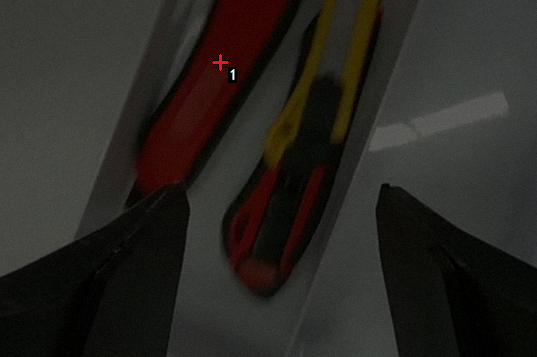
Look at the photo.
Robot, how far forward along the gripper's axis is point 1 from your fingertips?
Roughly 97mm.
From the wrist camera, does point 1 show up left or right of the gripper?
Should be left.
